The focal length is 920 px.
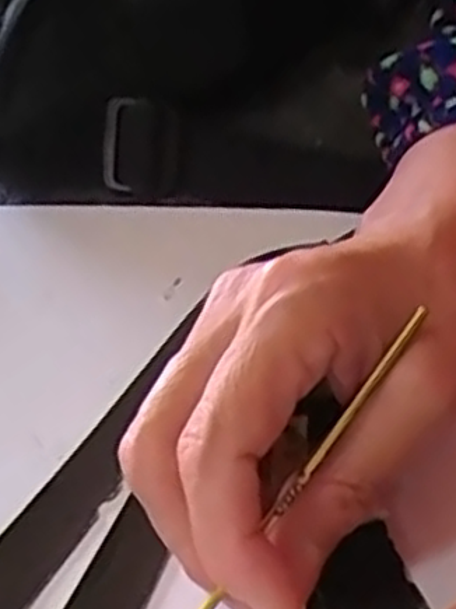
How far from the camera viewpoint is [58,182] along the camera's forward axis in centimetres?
37.8

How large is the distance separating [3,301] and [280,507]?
0.532 feet

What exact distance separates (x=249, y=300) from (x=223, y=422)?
0.03m

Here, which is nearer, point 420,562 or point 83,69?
point 420,562

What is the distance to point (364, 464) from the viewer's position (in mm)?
219

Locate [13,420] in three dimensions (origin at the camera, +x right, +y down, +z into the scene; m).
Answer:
(-0.067, 0.036, 0.291)

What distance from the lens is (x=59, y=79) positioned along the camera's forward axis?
37.8cm

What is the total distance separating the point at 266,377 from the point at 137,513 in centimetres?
7.5

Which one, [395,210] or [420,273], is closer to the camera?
[420,273]

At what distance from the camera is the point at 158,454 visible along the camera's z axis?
0.21 meters

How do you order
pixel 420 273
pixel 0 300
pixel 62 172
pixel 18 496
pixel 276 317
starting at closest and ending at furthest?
pixel 276 317
pixel 420 273
pixel 18 496
pixel 0 300
pixel 62 172

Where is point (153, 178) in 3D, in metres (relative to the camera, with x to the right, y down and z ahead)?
(-0.030, -0.051, 0.375)

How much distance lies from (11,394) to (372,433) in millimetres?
134

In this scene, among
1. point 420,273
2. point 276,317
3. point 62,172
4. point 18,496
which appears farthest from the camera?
point 62,172

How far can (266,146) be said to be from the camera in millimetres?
395

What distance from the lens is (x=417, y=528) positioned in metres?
0.24

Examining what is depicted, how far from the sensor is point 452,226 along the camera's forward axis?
0.849 feet

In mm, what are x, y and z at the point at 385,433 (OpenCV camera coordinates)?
(38, 31, 219)

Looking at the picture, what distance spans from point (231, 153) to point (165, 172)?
0.099 ft

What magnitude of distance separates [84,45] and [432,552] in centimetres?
24.9

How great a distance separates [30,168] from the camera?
0.37 m

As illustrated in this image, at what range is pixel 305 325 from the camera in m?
0.21

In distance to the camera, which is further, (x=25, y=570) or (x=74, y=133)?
(x=74, y=133)
